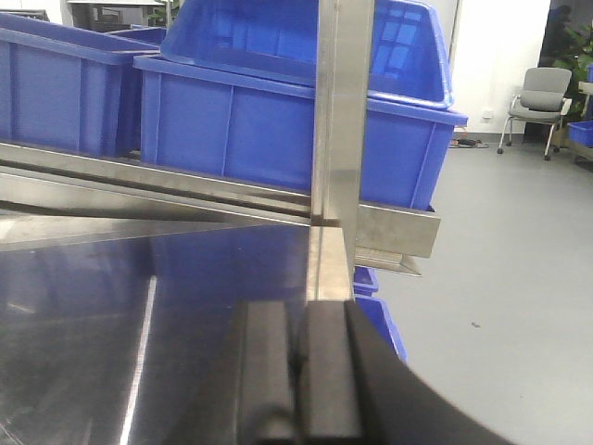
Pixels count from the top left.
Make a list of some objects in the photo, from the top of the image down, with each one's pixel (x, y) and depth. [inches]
- blue plastic bin: [154, 35], 51.4 in
- blue plastic bin: [276, 40], 36.5 in
- blue plastic bin: [77, 90], 25.4 in
- blue plastic bin: [198, 120], 26.0 in

